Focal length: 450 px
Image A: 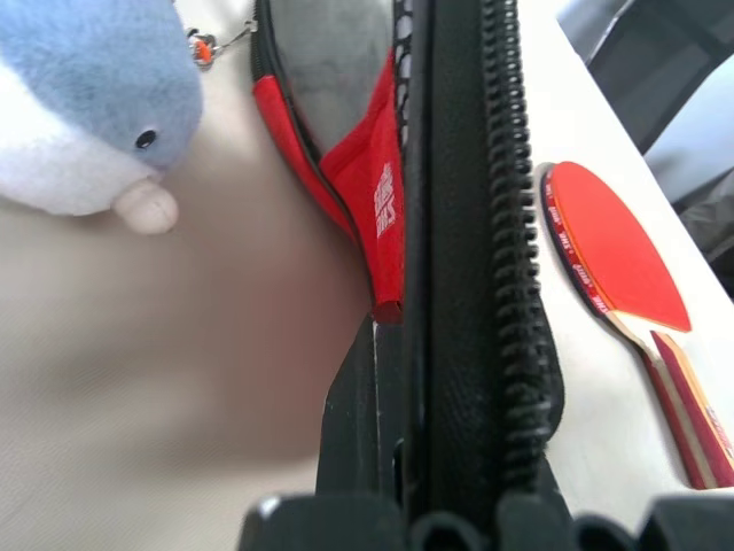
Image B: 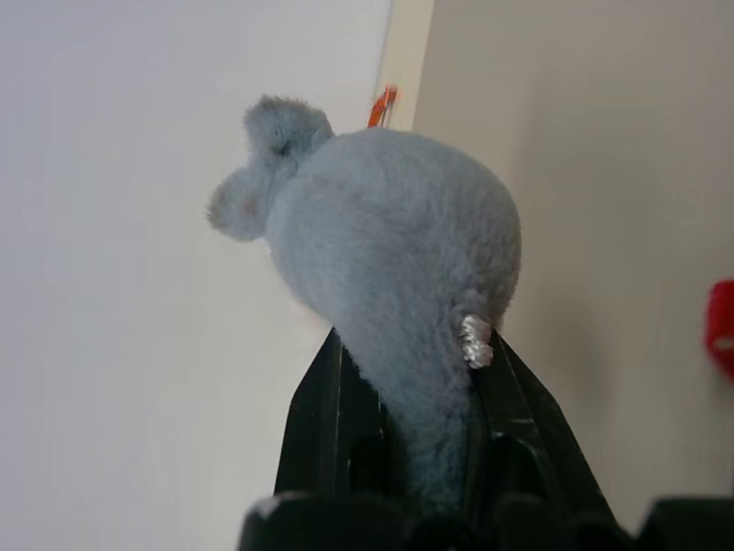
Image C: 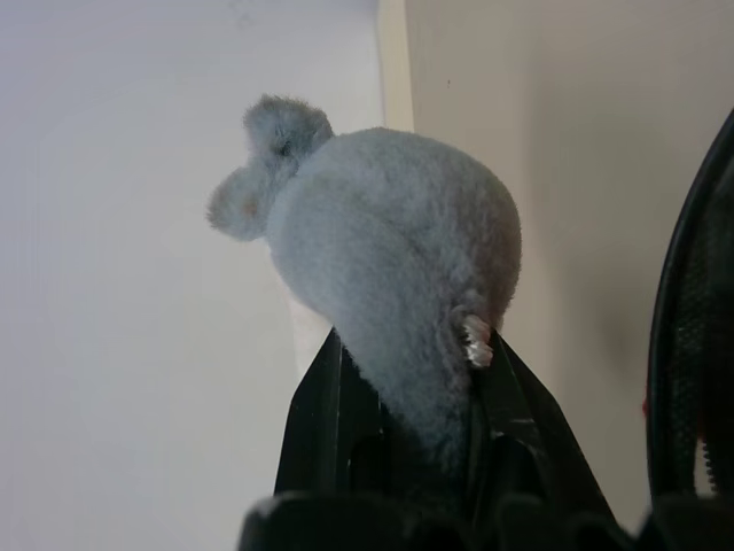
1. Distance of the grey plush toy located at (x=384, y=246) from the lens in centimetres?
7.0
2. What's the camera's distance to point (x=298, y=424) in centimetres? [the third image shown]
6.1
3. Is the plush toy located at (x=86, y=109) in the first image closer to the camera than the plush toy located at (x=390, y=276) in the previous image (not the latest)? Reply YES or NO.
NO
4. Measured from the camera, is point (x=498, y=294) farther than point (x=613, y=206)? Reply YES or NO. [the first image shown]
NO
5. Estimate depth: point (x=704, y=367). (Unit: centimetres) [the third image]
10.1
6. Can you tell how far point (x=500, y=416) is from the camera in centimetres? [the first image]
6.6
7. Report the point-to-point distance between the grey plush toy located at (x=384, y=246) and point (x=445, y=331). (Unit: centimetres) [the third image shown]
1.6
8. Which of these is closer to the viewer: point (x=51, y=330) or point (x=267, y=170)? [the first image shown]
point (x=51, y=330)
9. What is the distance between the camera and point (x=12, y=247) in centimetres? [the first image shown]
12.7
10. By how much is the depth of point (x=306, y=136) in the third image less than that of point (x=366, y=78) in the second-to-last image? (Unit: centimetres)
40.4
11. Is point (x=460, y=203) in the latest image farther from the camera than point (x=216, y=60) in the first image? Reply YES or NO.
NO
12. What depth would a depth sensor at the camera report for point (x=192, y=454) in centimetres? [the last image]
54.3
